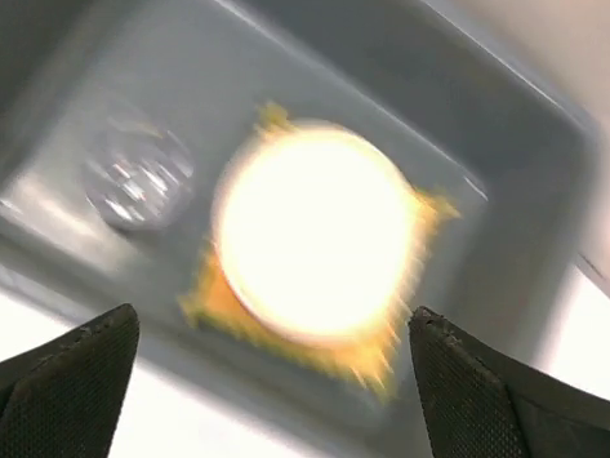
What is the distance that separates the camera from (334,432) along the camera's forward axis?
368mm

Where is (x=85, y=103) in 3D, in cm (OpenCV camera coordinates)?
(-20.4, -11.6, 46.8)

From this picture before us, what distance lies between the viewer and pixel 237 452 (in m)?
0.475

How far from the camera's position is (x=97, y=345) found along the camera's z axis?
11.7 centimetres

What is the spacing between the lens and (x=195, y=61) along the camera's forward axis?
508 millimetres

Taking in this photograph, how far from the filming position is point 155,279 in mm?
464

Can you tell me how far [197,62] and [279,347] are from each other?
0.293m

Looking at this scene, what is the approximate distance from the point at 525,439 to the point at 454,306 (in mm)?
436

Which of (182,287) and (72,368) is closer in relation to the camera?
(72,368)

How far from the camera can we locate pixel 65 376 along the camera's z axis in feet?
0.330

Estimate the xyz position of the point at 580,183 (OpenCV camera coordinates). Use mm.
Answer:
(243, -40, 451)

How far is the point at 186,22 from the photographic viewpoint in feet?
1.676

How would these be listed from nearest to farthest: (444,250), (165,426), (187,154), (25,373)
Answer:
(25,373) < (165,426) < (187,154) < (444,250)

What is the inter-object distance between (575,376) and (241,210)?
1.523 feet

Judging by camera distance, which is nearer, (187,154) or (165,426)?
(165,426)

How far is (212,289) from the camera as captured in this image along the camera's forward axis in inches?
18.31

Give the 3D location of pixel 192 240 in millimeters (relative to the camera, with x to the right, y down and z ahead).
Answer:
(-107, 11, 481)

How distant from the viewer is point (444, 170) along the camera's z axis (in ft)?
1.899

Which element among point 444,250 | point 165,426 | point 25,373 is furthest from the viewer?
point 444,250

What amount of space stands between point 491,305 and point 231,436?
10.73 inches

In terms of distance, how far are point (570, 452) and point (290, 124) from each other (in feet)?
1.602

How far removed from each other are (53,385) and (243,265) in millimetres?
371
